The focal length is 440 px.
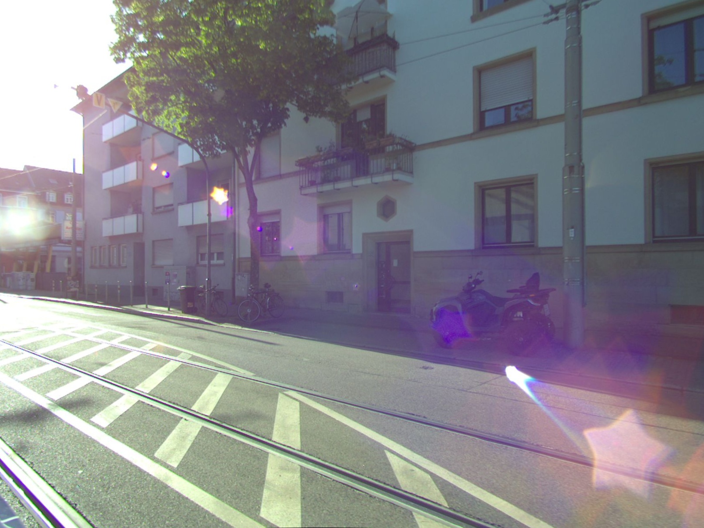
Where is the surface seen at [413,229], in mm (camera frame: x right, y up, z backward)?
(1789, 981, -13116)

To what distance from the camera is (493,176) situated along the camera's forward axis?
11.7 m

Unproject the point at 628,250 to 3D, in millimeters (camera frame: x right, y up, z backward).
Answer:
(5945, 292, -9910)

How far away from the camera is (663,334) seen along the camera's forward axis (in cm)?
954

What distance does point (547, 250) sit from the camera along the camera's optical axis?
10.8 m

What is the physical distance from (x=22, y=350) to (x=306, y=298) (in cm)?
894

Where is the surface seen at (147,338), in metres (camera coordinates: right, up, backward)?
(-4.97, -1.75, -10.33)

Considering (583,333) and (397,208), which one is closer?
(583,333)

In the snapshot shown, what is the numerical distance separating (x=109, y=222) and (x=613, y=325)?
25.6 m

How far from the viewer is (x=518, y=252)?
11262 millimetres

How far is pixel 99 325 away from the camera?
12531mm

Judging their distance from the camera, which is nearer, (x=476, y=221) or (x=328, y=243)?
(x=476, y=221)

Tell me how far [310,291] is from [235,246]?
4652 millimetres

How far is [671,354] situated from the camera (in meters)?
8.06

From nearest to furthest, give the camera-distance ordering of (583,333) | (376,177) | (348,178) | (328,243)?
(583,333), (376,177), (348,178), (328,243)

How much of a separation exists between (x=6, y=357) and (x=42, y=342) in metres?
1.79

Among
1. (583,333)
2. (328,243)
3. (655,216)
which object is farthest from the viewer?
(328,243)

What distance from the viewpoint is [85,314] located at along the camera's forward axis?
56.5 ft

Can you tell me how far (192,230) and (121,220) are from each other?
6938mm

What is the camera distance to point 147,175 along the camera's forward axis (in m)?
23.3

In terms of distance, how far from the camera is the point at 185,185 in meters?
21.0

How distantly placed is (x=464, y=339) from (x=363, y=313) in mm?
5793

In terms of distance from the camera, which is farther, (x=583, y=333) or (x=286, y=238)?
(x=286, y=238)
